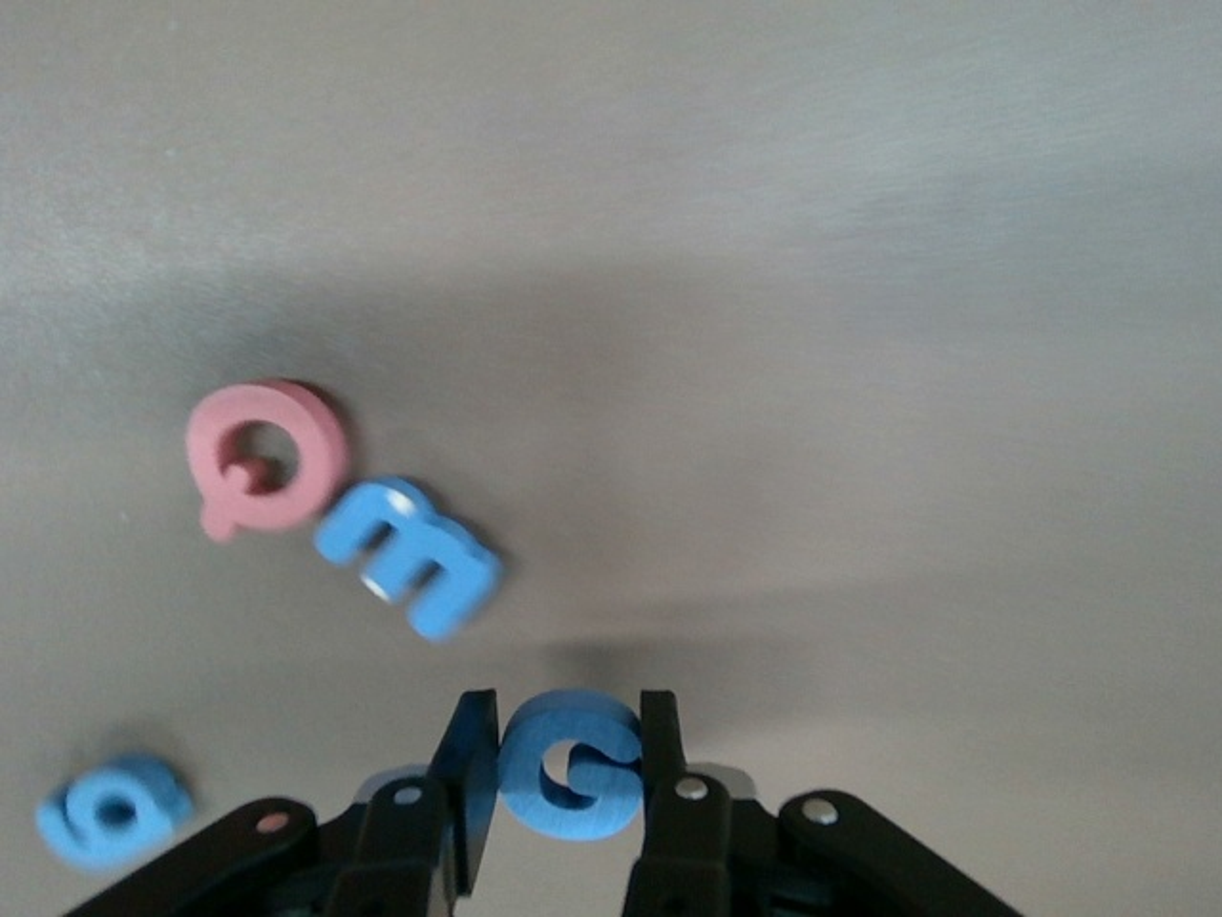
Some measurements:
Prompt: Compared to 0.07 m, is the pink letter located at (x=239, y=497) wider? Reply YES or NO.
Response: NO.

